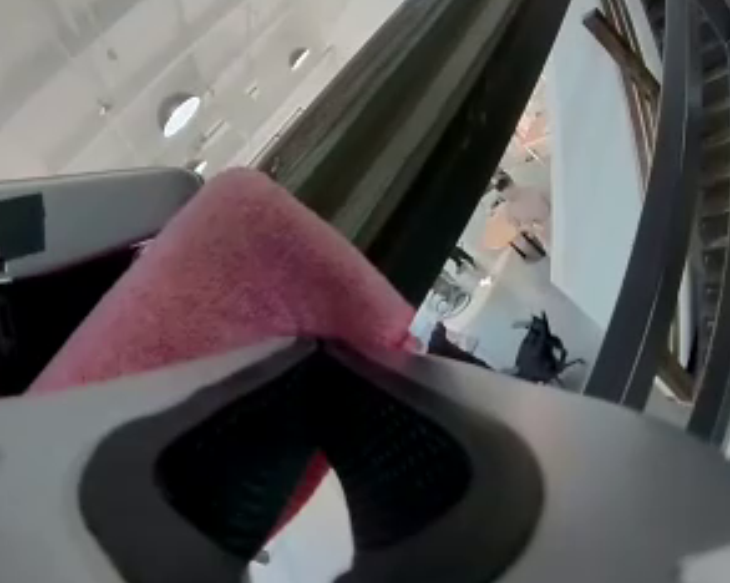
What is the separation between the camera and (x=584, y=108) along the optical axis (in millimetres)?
2000

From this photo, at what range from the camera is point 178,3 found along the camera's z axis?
2810 mm

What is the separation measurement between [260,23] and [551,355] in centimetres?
559.8

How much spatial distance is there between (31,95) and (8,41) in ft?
2.172

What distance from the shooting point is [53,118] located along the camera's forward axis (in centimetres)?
265.9

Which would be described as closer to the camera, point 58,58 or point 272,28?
point 58,58

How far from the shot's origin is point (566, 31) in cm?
196.9

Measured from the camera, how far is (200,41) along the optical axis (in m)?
3.655

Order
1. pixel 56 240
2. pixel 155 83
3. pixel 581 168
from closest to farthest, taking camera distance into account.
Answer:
1. pixel 56 240
2. pixel 581 168
3. pixel 155 83

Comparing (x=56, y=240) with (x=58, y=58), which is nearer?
(x=56, y=240)

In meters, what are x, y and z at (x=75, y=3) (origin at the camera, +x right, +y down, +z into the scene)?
(-2.345, -2.133, 1.876)

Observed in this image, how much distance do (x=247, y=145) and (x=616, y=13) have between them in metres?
4.864

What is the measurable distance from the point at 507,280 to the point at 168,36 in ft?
16.731

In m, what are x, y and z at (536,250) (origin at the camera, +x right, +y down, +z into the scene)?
(2.206, -0.437, 4.745)

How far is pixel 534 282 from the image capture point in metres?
4.485

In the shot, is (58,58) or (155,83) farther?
(155,83)

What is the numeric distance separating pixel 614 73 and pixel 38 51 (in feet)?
14.812

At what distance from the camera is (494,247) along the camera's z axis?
15.303 ft

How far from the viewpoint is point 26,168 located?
281.0cm

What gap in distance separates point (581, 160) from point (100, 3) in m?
3.900

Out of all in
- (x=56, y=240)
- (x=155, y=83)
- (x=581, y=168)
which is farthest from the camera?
(x=155, y=83)

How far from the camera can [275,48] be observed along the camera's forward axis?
4.993 metres

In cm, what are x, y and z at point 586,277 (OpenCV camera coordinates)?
(122.8, -1.7, 202.4)
